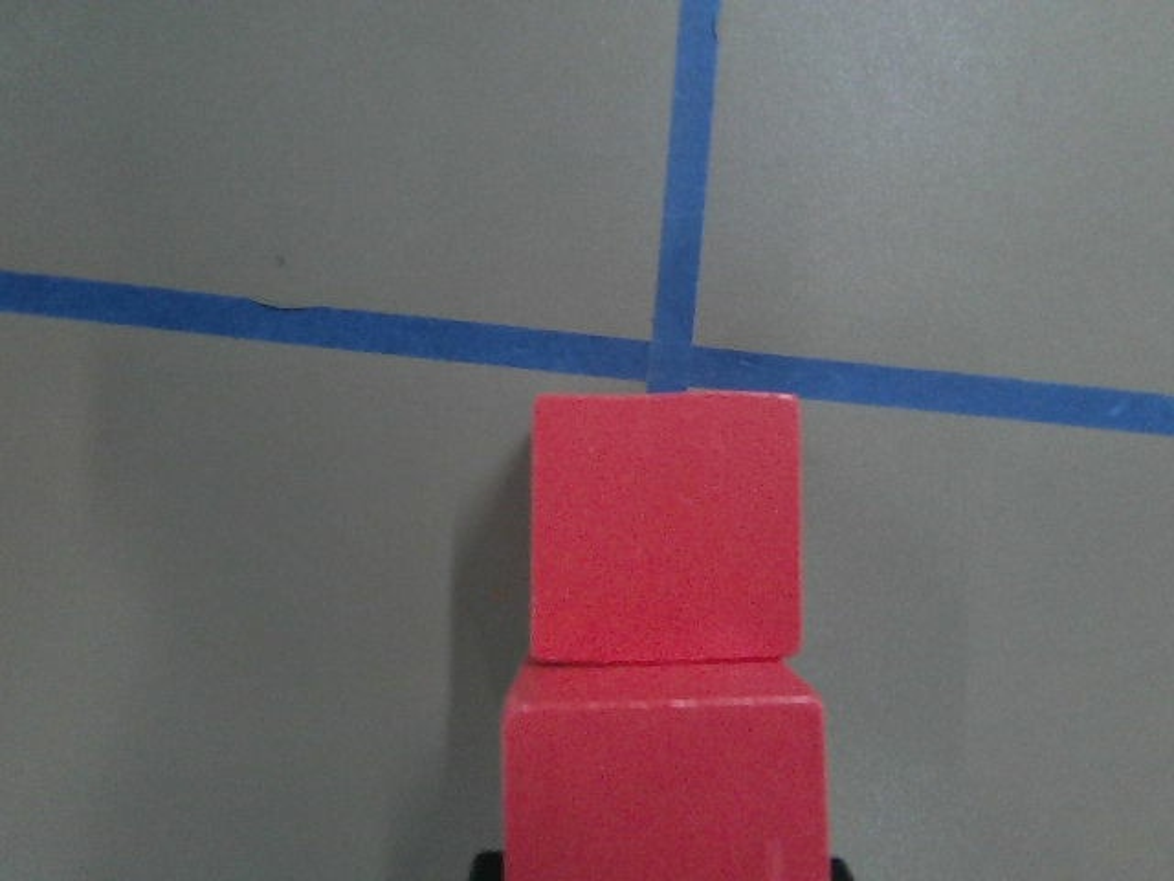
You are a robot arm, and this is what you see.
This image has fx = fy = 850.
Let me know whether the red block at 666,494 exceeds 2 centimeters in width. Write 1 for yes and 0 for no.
1
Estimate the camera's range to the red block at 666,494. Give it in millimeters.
156 millimeters
